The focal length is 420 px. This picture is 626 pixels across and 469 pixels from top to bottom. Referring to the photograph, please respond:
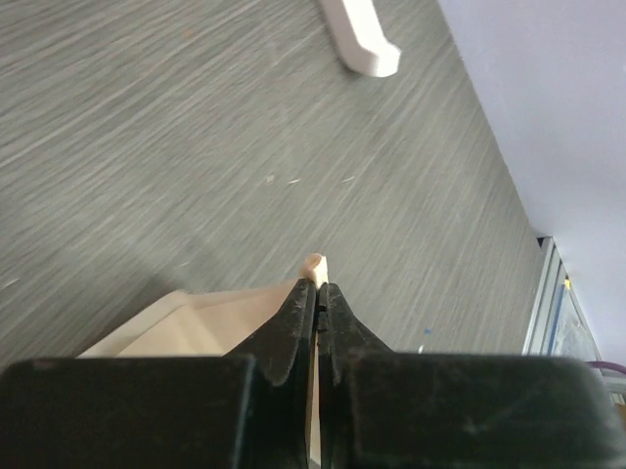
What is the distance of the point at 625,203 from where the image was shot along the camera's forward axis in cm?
46.3

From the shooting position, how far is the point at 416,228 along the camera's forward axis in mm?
329

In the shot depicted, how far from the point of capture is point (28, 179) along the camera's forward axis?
0.153 meters

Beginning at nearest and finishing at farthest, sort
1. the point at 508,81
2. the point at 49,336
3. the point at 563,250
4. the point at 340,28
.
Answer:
the point at 49,336, the point at 340,28, the point at 508,81, the point at 563,250

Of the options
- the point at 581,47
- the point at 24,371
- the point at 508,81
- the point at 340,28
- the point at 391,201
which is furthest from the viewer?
the point at 508,81

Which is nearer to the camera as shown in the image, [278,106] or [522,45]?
[278,106]

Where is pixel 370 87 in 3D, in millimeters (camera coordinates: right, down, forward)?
(42, -107, 306)

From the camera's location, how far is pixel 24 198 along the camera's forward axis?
15.1cm

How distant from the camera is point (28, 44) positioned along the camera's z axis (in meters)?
0.157

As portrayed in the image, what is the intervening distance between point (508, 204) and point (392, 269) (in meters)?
0.238

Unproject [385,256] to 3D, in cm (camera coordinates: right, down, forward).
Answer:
(5.2, 1.6, 29.8)

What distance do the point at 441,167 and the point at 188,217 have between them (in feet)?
0.812

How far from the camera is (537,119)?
444 millimetres

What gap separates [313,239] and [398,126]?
13.4 centimetres

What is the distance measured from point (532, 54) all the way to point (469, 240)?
0.194 m

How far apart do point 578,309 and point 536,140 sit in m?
0.287

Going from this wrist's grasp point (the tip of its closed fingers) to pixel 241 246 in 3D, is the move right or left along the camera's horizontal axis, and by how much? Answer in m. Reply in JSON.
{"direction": "left", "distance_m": 0.036}

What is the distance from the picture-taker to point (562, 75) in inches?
15.87

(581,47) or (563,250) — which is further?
(563,250)

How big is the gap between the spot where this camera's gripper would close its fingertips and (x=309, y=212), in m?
0.105

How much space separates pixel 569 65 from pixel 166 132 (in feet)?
1.273

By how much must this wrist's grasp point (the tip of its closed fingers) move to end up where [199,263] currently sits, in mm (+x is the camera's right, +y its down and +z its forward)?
(-53, -5, 47)

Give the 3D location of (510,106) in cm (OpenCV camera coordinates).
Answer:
(21.2, -13.8, 44.8)

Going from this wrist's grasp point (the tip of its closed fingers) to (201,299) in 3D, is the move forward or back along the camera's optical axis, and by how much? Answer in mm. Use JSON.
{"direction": "forward", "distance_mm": 43}

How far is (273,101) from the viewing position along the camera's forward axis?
0.239 metres

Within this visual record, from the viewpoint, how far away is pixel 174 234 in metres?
0.190

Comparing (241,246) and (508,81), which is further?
(508,81)
